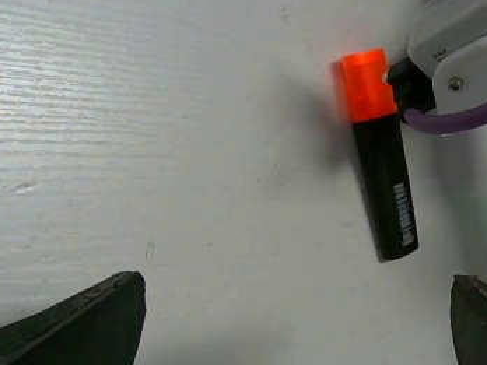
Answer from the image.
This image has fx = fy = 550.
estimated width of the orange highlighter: 24 mm.
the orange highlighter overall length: 103 mm.
